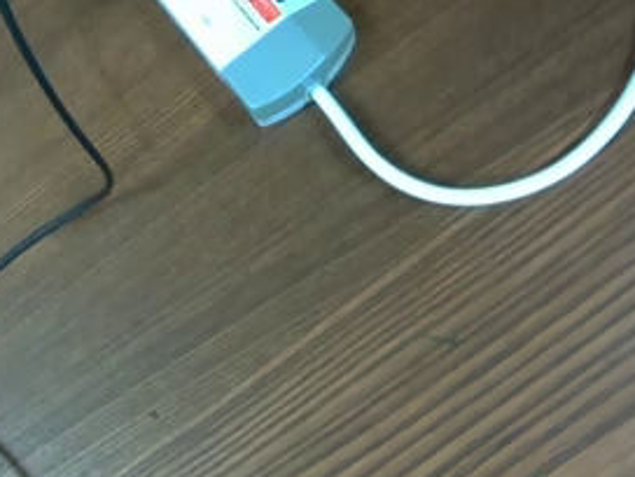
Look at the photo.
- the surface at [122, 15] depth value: 42.3 cm
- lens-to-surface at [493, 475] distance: 33.8 cm
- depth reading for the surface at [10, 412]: 37.6 cm
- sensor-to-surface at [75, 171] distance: 40.4 cm
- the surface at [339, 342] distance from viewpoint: 36.0 cm
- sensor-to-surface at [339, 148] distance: 38.3 cm
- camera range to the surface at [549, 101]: 37.2 cm
